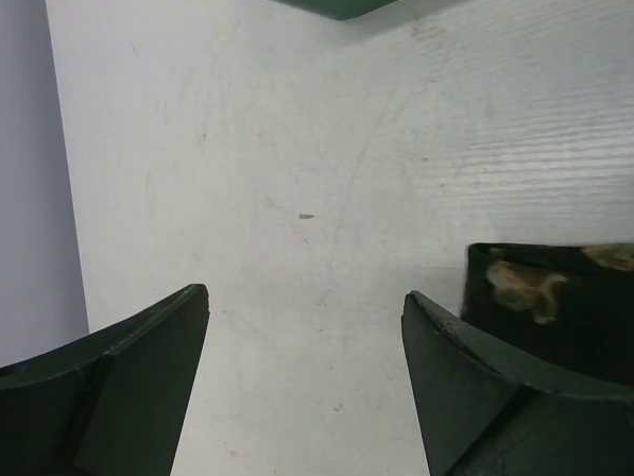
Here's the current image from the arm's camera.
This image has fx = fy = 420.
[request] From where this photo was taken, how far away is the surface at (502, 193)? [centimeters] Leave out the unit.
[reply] 19.9
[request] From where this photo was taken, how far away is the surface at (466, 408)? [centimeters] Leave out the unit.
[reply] 8.3
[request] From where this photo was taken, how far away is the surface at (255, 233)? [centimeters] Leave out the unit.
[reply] 31.5
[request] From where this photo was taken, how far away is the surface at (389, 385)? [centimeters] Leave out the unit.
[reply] 25.1
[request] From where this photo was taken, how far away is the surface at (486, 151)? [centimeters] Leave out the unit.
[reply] 20.1
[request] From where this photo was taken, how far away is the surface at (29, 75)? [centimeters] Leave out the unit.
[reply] 52.7
